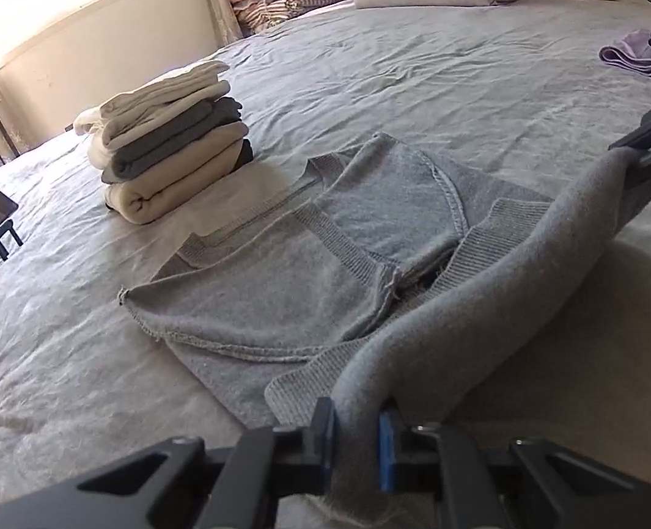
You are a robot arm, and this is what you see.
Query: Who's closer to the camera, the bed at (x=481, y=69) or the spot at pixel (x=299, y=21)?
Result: The bed at (x=481, y=69) is the nearer one.
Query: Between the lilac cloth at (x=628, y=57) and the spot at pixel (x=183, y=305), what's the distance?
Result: About 70.7 cm.
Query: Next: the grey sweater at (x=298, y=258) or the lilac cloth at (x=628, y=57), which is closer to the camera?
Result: That's the grey sweater.
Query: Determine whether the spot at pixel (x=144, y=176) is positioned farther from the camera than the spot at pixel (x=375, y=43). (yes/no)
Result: No.
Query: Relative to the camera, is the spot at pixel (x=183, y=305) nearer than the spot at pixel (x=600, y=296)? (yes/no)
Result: No.
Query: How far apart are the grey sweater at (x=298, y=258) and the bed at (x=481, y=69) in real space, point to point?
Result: Around 48.2 cm, point to point.
